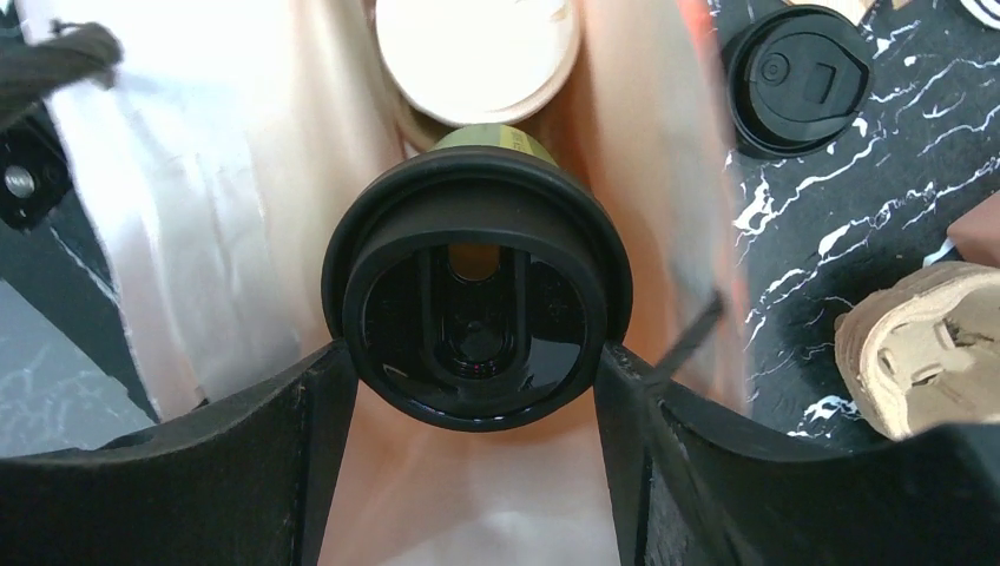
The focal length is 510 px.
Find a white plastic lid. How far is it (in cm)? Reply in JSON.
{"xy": [477, 53], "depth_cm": 21.6}
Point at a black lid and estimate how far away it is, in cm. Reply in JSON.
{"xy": [796, 59], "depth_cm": 29.7}
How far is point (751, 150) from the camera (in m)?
0.33
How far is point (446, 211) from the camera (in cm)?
12.2
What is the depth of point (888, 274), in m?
0.36
